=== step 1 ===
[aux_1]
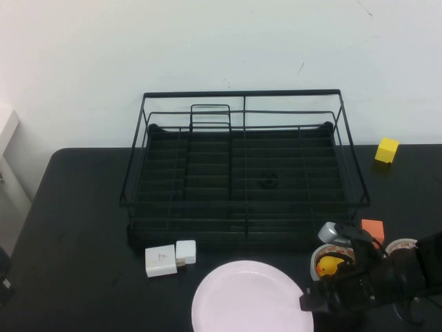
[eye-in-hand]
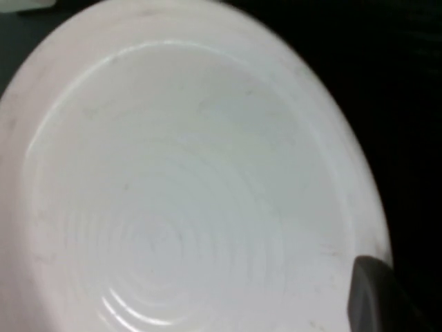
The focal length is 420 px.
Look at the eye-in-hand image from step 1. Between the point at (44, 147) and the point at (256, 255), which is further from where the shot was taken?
point at (44, 147)

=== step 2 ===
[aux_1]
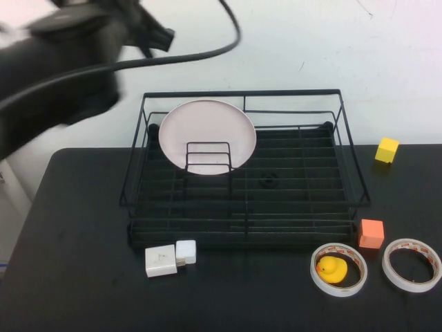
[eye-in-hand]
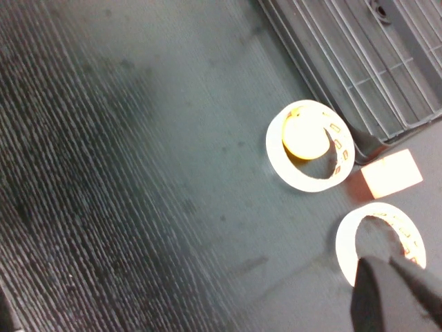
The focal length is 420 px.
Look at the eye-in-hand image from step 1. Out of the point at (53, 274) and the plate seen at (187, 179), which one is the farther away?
point at (53, 274)

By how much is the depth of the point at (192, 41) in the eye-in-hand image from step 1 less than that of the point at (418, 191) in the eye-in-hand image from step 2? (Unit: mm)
315

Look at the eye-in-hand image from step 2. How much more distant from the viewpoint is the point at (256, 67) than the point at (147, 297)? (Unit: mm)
105

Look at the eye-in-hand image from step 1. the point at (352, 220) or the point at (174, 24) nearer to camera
point at (352, 220)

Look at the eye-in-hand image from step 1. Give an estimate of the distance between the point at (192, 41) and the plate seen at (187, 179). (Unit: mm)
54

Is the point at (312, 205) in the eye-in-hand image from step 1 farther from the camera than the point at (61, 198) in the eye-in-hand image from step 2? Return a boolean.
False

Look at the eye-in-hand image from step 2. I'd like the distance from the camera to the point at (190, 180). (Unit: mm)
372

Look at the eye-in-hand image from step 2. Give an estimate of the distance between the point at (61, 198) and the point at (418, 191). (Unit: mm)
376

